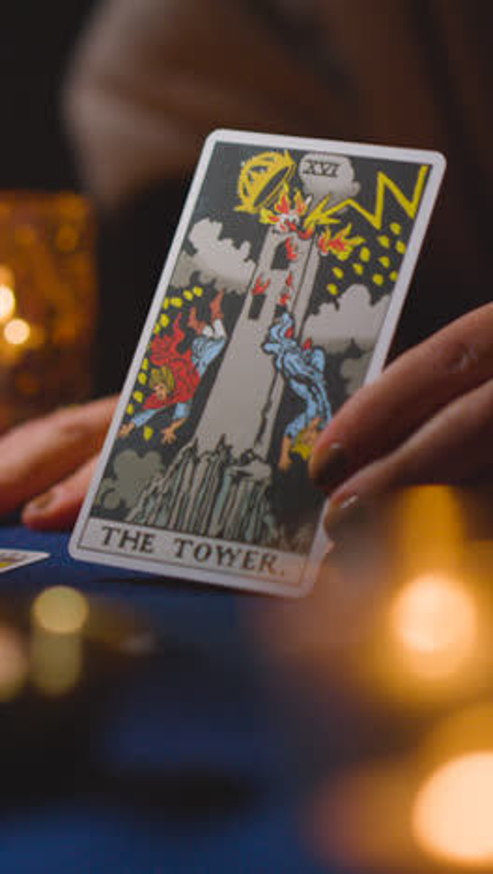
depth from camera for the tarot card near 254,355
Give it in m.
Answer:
about 0.373 m
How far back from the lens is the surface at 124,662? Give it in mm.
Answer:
about 318 mm
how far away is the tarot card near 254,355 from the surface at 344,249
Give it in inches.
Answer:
about 1.4 in
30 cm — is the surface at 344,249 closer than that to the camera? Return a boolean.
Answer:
false
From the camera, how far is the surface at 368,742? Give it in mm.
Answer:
about 283 mm
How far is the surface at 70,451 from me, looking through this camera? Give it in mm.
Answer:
about 468 mm
